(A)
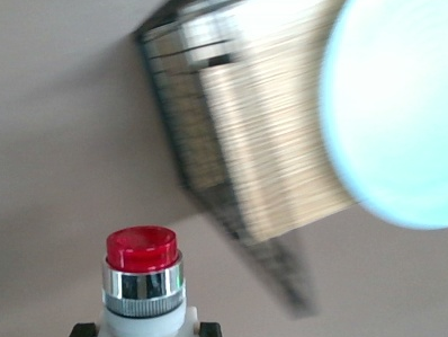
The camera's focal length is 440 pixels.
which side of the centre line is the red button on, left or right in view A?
left
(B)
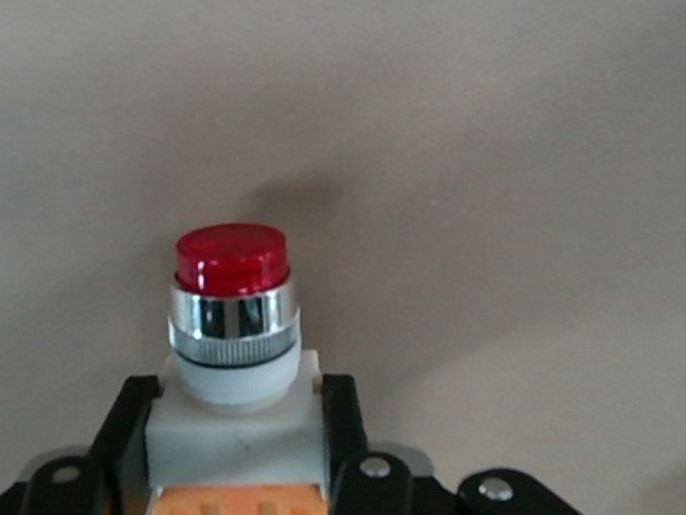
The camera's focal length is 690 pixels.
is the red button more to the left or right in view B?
left
